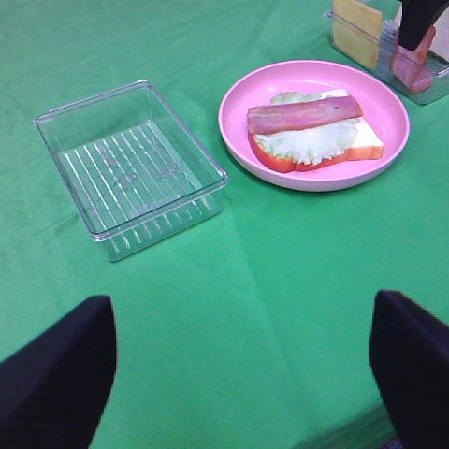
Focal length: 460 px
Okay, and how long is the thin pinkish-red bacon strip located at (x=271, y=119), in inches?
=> 5.0 in
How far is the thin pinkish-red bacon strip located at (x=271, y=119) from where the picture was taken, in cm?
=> 51.7 cm
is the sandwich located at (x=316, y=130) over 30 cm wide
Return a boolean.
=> false
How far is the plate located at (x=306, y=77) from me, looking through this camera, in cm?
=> 58.6 cm
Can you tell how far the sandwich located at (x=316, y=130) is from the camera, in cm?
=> 50.5 cm
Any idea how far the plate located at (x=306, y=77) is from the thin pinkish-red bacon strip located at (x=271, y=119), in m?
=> 0.107 m
